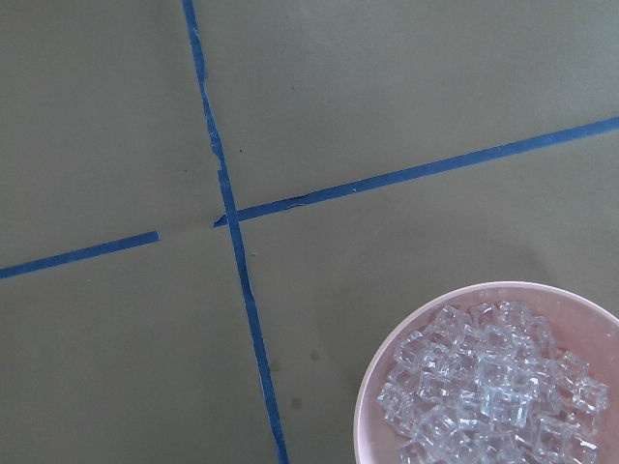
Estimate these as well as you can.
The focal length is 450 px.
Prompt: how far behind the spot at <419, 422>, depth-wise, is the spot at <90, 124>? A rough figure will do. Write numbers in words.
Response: Three inches.

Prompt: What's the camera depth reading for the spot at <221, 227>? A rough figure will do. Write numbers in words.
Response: Sixteen inches.

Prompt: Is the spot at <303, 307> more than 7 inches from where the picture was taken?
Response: Yes.

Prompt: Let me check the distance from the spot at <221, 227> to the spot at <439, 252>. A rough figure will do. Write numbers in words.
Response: Eight inches.

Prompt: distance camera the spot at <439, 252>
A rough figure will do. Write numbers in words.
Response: Fifteen inches.

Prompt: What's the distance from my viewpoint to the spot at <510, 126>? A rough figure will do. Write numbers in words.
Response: Fifteen inches.

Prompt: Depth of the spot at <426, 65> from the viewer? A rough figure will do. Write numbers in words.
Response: Sixteen inches.

